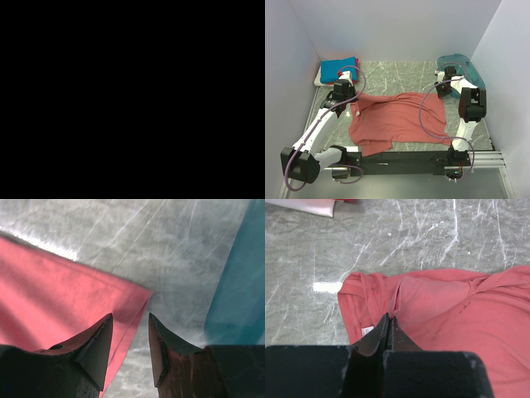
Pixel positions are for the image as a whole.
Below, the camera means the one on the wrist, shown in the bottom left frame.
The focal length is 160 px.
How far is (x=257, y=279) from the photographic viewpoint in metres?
0.14

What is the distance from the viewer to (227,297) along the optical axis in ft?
0.49

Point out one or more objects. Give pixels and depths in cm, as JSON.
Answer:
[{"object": "teal wall", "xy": [244, 281], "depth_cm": 14.1}, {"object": "pink cloth", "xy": [53, 281], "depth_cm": 14.1}]

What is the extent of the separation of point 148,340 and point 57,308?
0.319ft

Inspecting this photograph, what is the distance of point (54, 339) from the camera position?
0.553ft

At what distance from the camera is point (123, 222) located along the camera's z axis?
119 mm

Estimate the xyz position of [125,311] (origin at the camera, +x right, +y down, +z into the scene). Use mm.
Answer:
(-10, 14, 155)

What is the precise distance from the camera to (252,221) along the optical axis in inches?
4.66

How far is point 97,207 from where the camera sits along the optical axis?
11.4 centimetres

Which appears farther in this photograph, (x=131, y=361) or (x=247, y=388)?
(x=131, y=361)

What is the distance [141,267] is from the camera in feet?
0.45

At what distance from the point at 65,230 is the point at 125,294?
0.07 meters

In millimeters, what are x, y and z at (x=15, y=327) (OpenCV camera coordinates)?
(-122, 30, 162)

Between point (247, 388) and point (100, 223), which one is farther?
point (100, 223)

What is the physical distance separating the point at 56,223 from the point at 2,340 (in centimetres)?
13.4

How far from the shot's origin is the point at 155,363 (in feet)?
0.31

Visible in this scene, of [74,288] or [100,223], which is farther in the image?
[74,288]

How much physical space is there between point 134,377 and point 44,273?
159 mm
